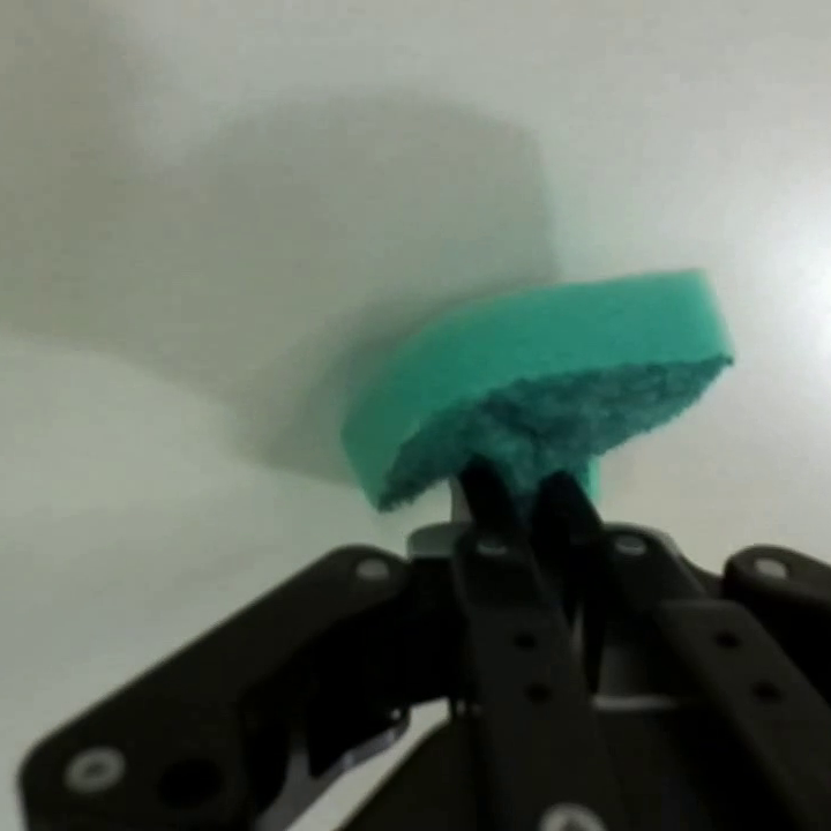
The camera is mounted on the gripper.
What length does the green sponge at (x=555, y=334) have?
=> My estimate is 65 millimeters.
